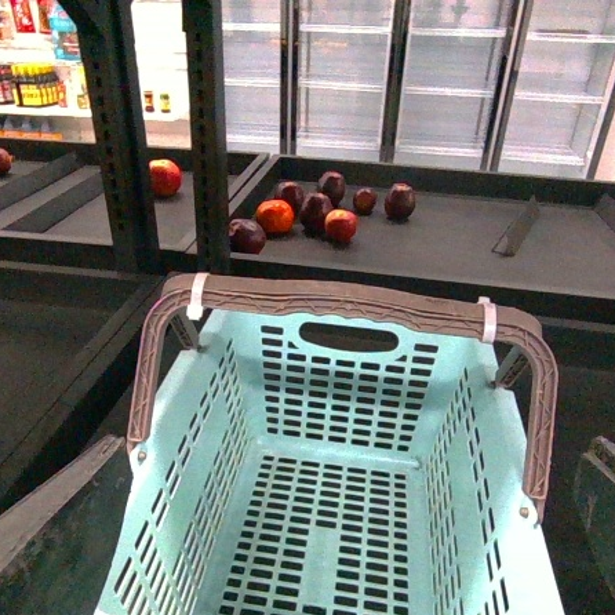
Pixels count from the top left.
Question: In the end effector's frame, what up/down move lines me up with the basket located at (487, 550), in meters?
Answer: down: 0.27m

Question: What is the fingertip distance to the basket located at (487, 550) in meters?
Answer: roughly 0.35m

